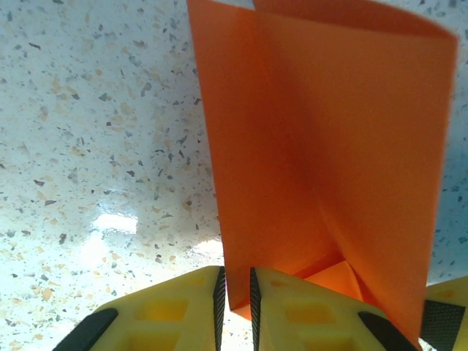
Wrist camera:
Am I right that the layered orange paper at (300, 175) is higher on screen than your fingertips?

yes

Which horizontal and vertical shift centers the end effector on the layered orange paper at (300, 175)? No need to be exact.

right 1 inch, up 1 inch

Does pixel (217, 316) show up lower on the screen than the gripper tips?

yes

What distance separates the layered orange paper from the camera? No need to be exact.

4 inches

